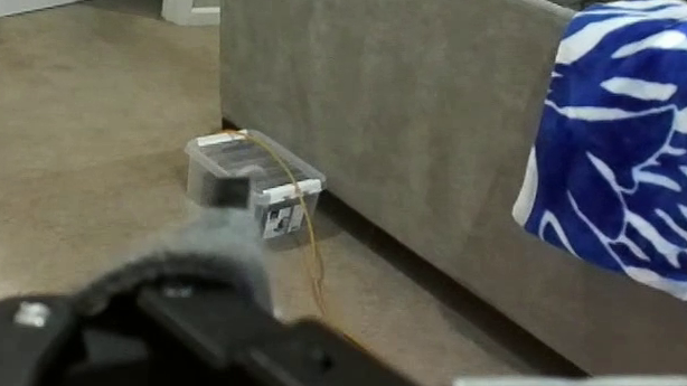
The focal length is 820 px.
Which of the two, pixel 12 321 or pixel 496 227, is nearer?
pixel 12 321

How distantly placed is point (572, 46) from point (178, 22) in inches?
98.22

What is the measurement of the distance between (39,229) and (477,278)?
0.999 metres

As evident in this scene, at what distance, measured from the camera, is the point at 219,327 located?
10.7cm

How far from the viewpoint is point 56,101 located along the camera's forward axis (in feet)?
8.428

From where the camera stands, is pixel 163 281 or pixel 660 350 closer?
pixel 163 281

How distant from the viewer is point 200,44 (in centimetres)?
335.9

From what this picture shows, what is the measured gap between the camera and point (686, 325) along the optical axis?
1.410 m

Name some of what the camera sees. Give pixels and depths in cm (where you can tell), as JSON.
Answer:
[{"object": "plastic bin", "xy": [259, 172]}, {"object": "blurred grey cloth strap", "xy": [196, 262], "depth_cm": 12.3}, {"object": "blue-white blanket", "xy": [684, 139], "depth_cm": 120.7}, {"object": "sofa", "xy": [383, 37], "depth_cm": 171.7}]

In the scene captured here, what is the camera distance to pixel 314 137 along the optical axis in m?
2.008

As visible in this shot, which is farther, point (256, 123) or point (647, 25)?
point (256, 123)

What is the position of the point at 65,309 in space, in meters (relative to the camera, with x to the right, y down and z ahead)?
(-0.037, 0.015, 0.109)

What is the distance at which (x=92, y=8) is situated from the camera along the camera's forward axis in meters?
3.532

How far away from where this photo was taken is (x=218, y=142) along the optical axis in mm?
2101

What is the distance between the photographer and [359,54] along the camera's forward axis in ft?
5.860

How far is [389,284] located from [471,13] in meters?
0.676

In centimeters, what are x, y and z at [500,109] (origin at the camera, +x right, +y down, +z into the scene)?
(29.7, -16.0, 155.0)

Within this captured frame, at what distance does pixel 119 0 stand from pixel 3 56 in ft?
3.204
